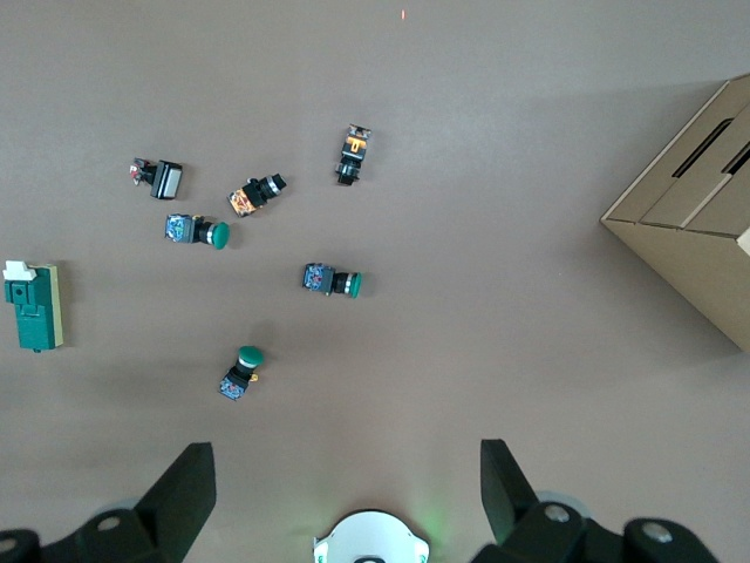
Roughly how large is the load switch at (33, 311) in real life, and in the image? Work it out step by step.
True size ≈ 12.4 cm
Edge pixels: (28, 265), (38, 350)
Apparent size = sqrt((38 - 28)^2 + (350 - 265)^2) = 86 px
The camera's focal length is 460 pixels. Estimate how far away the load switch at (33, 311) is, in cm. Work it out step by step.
Distance = focal length * true size / apparent size = 460 * 12.4 / 86 = 66.3 cm
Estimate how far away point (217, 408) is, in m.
0.697
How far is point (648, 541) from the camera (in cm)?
9.2
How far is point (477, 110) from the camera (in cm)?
60.8
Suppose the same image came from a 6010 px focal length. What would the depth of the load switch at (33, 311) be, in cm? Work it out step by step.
Distance = focal length * true size / apparent size = 6010 * 12.4 / 86 = 866.6 cm
